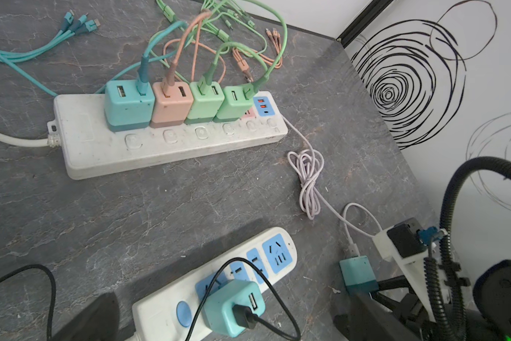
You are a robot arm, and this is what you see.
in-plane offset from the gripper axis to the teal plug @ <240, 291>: Right 0.2 in; down 3.8 in
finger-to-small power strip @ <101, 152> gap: 8.1 in
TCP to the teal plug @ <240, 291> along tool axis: 3.0 in
